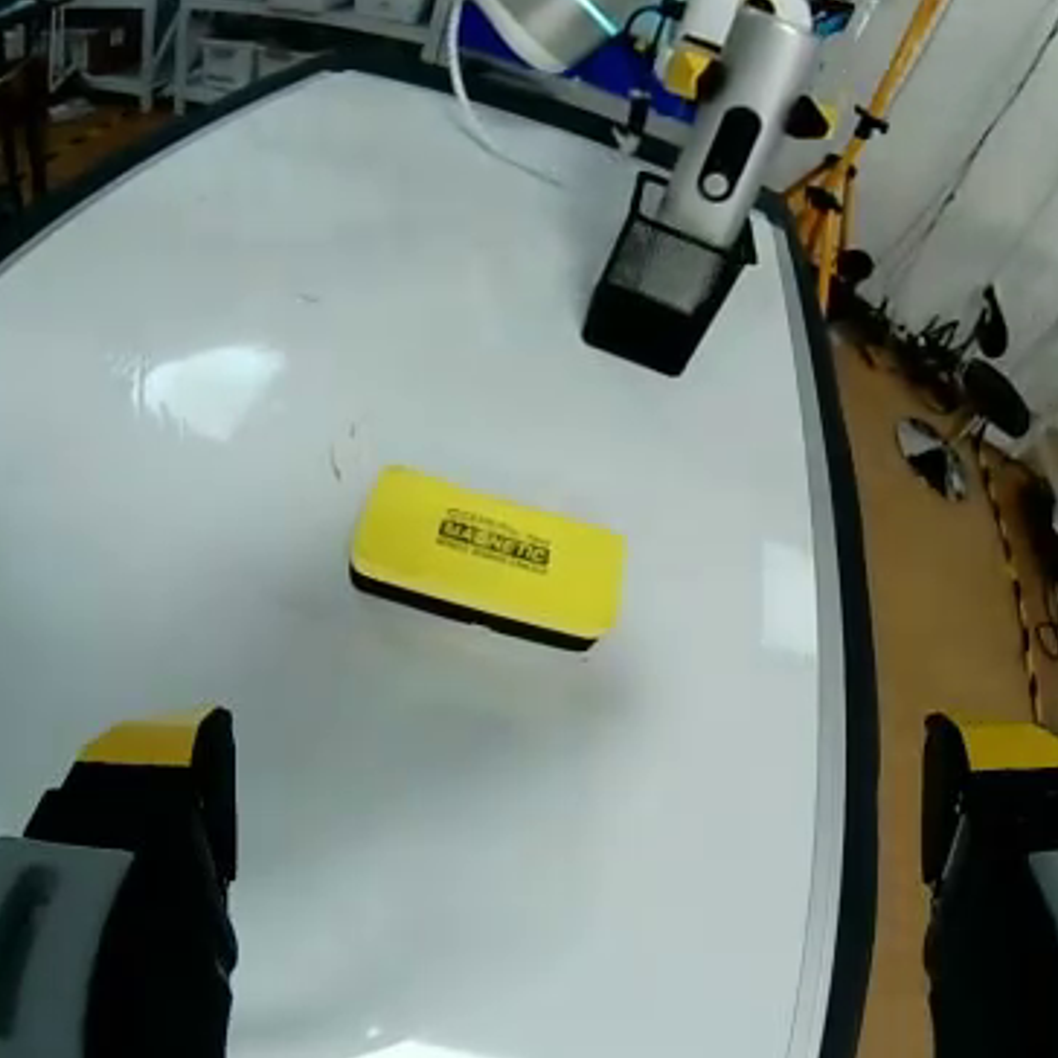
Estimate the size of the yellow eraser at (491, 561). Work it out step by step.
True span ≈ 10.7 cm
Opposite edges: (362, 522), (618, 601)
Apparent span = √((618 - 362)² + (601 - 522)²) = 268 px
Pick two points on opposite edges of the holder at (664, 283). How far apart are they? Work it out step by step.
True span ≈ 7.2 cm
Opposite edges: (610, 254), (725, 298)
Apparent span = √((725 - 610)² + (298 - 254)²) = 123 px
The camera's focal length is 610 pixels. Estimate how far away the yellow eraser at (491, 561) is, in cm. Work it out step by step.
Depth = focal length × true span / apparent span = 610 × 10.7 / 268 = 24.4 cm
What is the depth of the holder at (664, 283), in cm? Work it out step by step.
Depth = focal length × true span / apparent span = 610 × 7.2 / 123 = 35.7 cm
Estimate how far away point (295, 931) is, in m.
0.143
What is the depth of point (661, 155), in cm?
68.4
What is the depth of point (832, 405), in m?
0.440
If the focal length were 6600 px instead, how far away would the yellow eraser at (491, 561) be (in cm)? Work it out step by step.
Depth = focal length × true span / apparent span = 6600 × 10.7 / 268 = 263.5 cm
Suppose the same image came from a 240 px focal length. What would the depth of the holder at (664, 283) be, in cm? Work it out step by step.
Depth = focal length × true span / apparent span = 240 × 7.2 / 123 = 14.0 cm
